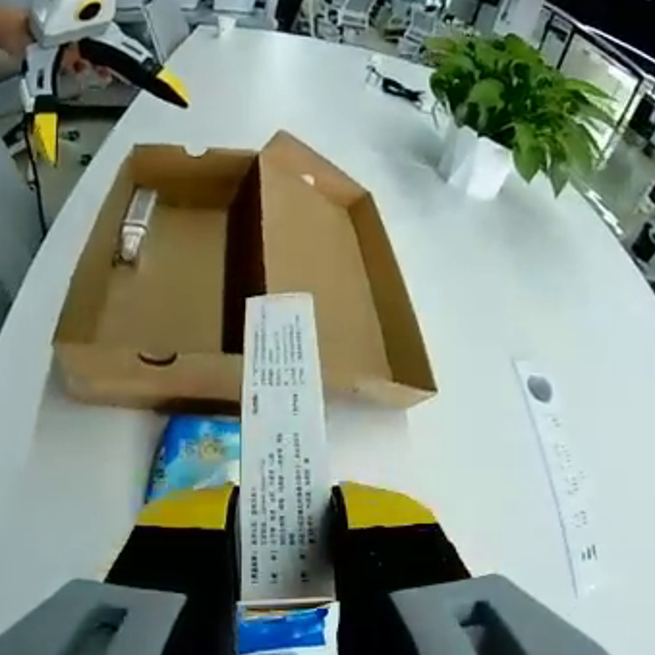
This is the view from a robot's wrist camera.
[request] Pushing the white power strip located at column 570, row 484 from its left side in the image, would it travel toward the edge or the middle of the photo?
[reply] The edge
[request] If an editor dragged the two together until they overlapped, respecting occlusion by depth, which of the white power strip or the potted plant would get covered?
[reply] The potted plant
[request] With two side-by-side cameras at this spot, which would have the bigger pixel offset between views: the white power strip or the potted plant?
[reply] The white power strip
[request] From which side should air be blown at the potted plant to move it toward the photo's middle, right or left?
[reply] Right
